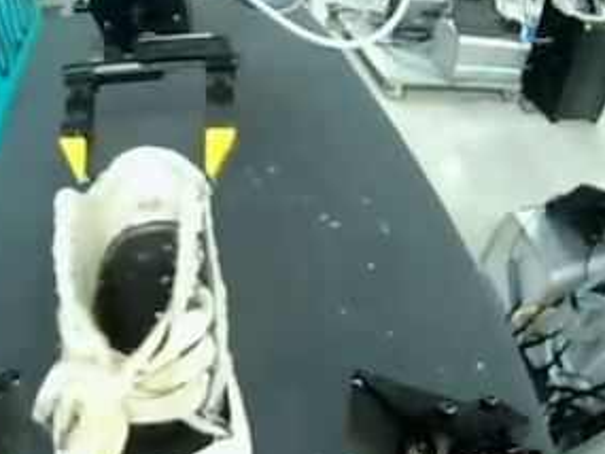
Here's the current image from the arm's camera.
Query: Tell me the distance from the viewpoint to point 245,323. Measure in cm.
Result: 27.4 cm.
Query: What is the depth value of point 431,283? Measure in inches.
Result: 12.2 in.
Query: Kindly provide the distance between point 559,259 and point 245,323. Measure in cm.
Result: 91.1 cm.
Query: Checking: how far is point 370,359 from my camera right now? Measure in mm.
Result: 266 mm.
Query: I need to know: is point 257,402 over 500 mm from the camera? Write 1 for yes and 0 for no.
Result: 0
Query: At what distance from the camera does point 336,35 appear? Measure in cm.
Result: 225.7 cm.
